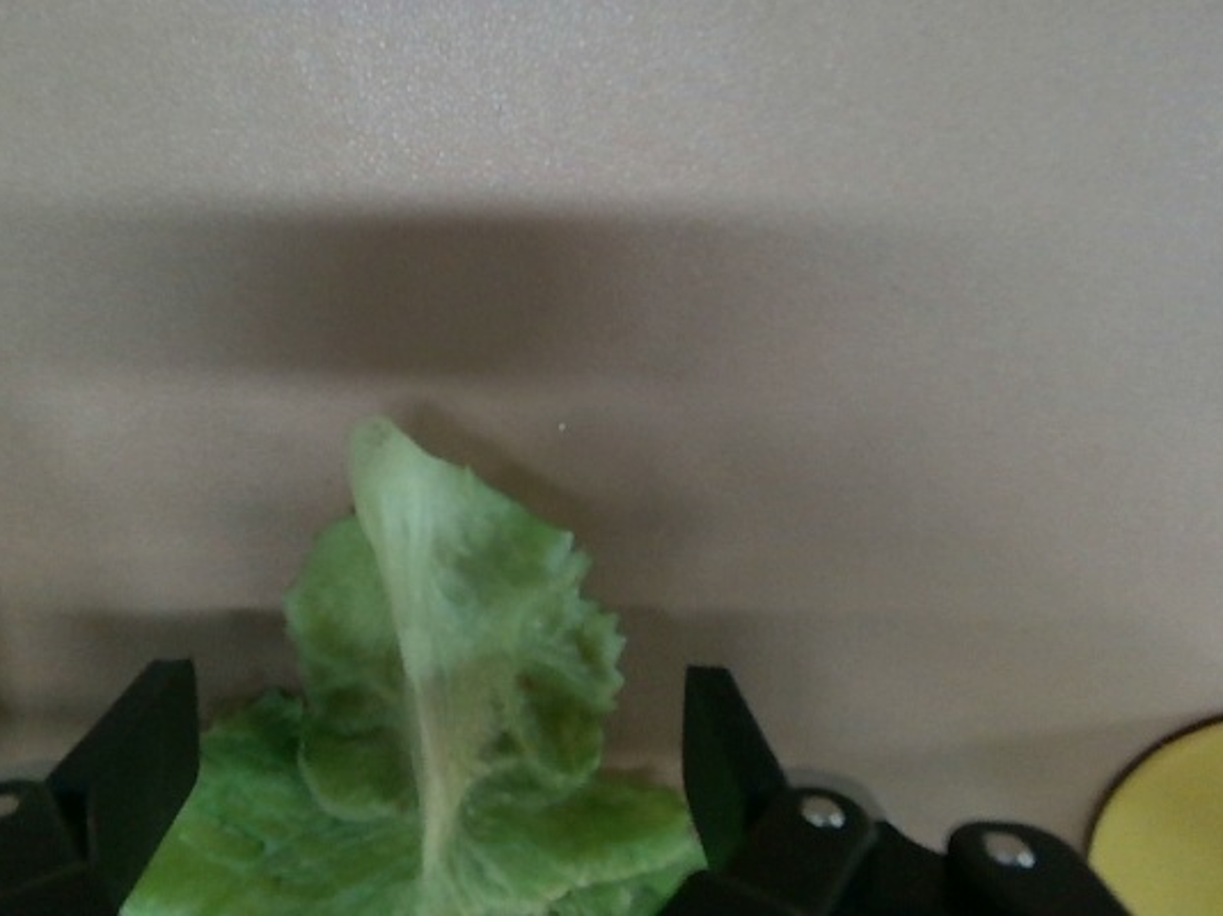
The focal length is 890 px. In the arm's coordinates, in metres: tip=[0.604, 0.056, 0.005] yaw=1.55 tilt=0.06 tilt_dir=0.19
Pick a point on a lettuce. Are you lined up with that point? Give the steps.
Lettuce: pixel (445, 733)
Going straight down, the gripper lands at: (448, 692)
Error right in the picture: about -0.001 m
Error up in the picture: about -0.002 m
Picture right, in the arm's axes = (cos(yaw), sin(yaw)) = (cos(1.55), sin(1.55)) = (0.021, 1.000)
Picture up, in the arm's axes = (-sin(yaw), cos(yaw)) = (-1.000, 0.021)
Move = error right * picture right + error up * picture up = -0.001 * (0.021, 1.000) + (-0.002) * (-1.000, 0.021) = (0.002, -0.001) m
Target = tip + move = (0.604, 0.056) + (0.002, -0.001) = (0.606, 0.055) m
Distance to move = sqrt(0.002^2 + (-0.001)^2) = 0.002 m
Lined up (within 0.02 m)? 0.002 < 0.02, so yes
